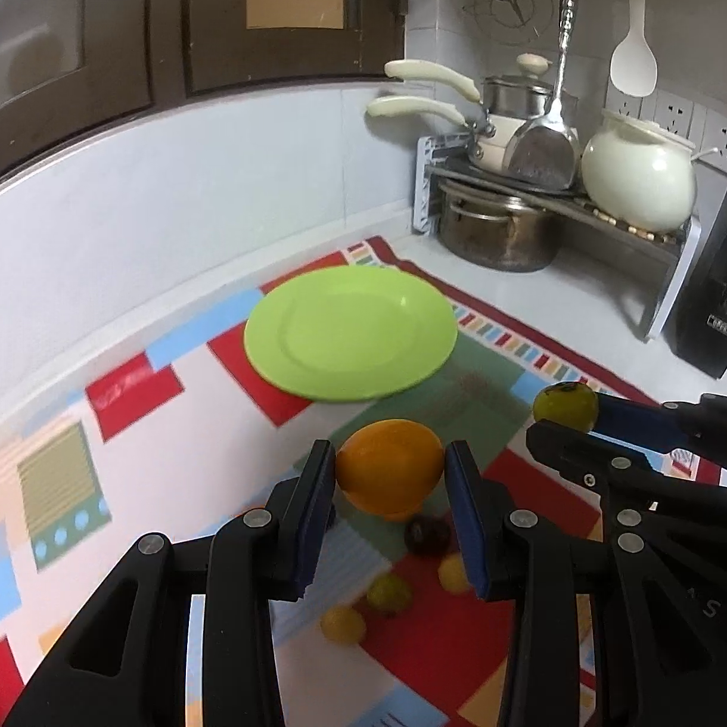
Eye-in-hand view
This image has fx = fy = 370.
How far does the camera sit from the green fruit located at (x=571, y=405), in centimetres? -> It's about 14.4cm away.
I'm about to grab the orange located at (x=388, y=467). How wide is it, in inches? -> The orange located at (x=388, y=467): about 1.2in.
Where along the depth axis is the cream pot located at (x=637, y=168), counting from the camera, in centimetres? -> 28.9cm or so.
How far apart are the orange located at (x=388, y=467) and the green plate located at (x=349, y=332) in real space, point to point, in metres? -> About 0.287m, straight-line.
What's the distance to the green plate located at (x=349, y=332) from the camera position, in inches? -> 15.1in.
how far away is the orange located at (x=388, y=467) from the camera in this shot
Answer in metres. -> 0.105m from the camera.
